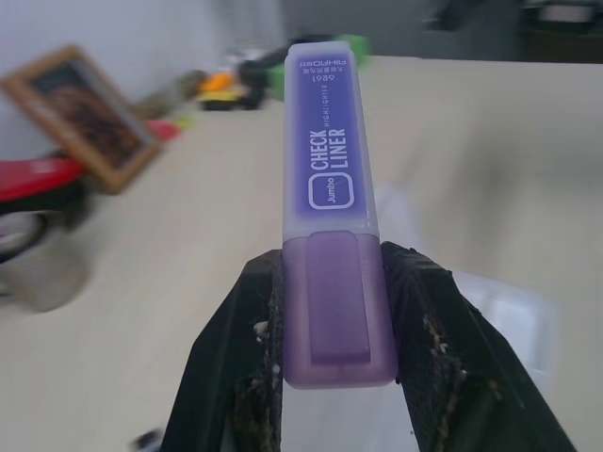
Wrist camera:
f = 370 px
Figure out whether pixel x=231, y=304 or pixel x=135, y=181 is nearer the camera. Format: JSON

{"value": "pixel x=231, y=304"}

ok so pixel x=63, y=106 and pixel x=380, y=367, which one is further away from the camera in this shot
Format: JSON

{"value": "pixel x=63, y=106"}

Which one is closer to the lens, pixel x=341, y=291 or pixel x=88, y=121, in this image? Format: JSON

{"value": "pixel x=341, y=291"}

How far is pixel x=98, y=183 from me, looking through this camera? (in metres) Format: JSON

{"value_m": 0.493}

